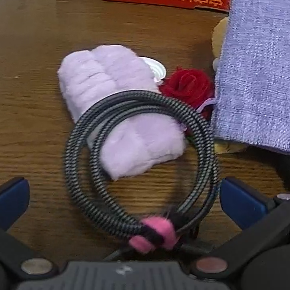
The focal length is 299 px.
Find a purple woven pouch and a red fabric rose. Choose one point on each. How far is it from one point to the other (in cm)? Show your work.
Purple woven pouch: at (280, 75), depth ≈ 18.7 cm
Red fabric rose: at (189, 85), depth ≈ 21.1 cm
Offset in the image plane ≈ 6.3 cm
Depth offset = 21.1 − 18.7 = 2.4 cm
Distance = √(offset in the image plane² + depth offset²) = √(6.3² + 2.4²) = 6.7 cm
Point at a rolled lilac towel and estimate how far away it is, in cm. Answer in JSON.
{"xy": [110, 70], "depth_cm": 19.6}
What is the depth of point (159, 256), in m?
0.14
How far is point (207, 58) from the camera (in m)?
0.30
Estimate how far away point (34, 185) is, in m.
0.18
